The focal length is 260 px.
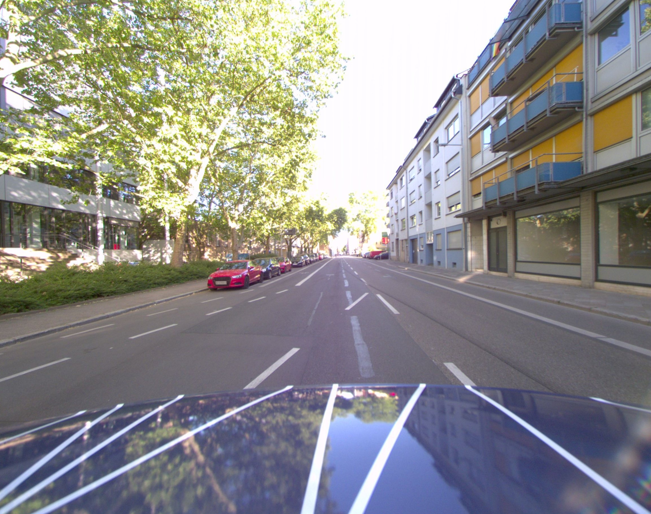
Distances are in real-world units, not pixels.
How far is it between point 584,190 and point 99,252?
28.0m

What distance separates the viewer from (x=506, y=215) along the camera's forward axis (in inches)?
516

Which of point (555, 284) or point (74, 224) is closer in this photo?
point (555, 284)

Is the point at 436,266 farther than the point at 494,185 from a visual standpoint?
Yes

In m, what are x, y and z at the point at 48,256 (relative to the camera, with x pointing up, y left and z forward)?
(0.04, 15.92, 15.58)

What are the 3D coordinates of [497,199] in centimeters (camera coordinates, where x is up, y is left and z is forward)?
(263, -794, 1149)

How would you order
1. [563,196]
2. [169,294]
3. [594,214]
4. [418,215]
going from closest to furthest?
[594,214] → [563,196] → [169,294] → [418,215]

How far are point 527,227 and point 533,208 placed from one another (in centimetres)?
154

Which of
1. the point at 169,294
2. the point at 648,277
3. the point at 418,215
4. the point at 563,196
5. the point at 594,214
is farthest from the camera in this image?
the point at 418,215

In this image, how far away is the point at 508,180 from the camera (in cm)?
1284

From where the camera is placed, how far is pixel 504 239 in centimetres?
1337

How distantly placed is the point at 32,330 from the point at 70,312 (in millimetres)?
2112

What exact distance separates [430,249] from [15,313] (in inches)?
1042

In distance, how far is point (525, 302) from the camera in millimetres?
8158

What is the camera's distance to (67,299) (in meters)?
8.64

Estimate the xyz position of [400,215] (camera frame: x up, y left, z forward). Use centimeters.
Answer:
(598, -1086, 3642)

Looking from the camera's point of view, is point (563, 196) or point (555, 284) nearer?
point (563, 196)

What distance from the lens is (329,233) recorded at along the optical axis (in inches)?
2872

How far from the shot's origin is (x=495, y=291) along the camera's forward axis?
405 inches

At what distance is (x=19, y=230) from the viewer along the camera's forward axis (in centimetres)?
1940

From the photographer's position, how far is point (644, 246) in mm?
11968

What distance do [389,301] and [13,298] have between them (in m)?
10.9

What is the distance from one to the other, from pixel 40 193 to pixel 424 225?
3136cm
